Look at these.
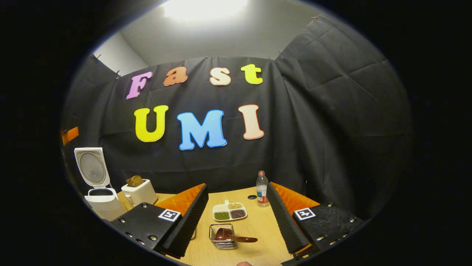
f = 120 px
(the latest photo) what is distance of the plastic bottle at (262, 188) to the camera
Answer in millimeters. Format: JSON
{"value_mm": 483}

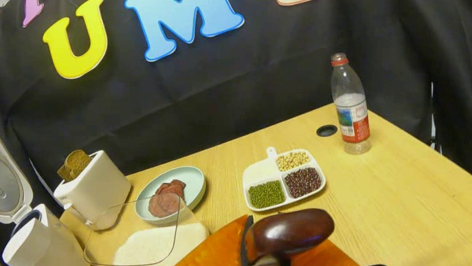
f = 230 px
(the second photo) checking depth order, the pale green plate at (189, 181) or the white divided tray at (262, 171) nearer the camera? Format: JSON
{"value": "white divided tray"}

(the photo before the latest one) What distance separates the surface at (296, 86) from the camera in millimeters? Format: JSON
{"value_mm": 808}

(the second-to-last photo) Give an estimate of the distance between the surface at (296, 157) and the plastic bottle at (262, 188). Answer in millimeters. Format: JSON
{"value_mm": 487}

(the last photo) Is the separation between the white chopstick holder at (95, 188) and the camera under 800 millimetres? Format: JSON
{"value": true}

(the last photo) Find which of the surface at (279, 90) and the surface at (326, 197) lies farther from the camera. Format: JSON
{"value": "surface at (279, 90)"}

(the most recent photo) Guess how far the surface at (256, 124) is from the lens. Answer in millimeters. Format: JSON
{"value_mm": 756}

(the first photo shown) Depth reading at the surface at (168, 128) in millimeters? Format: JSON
{"value_mm": 784}

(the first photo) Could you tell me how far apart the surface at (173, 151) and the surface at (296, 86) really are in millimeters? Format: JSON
{"value_mm": 1123}

